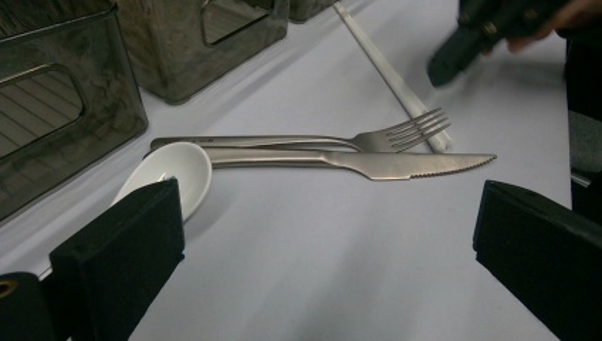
If I'm looking through this camera, how far away is the spot at (154, 255)? 7.4 centimeters
how far is it the spot at (154, 255) to the spot at (442, 206) 16.8 centimeters
How far does the camera sit from the spot at (509, 111)? 26.5 centimeters
the depth at the spot at (442, 206)? 18.9 centimeters
How far is the spot at (311, 228) away from the spot at (158, 87)? 14.5 centimeters
The spot at (311, 228) — depth? 17.0 centimeters
